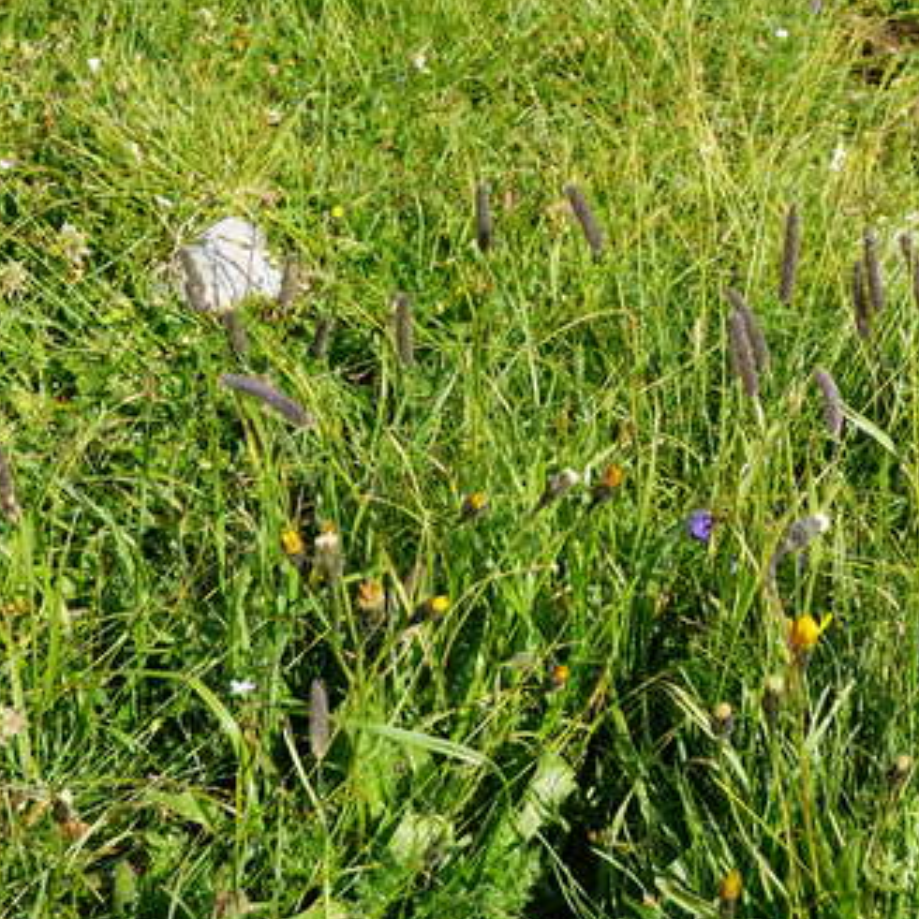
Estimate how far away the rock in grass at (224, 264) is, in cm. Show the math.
Endpoints: (178, 267), (283, 267)
True size ≈ 19.6 cm
Size in pixels = 283 - 178 = 105 px
Focal length ≈ 1730 px
Depth = focal length * true size / size in pixels = 1730 * 19.6 / 105 = 322.9 cm
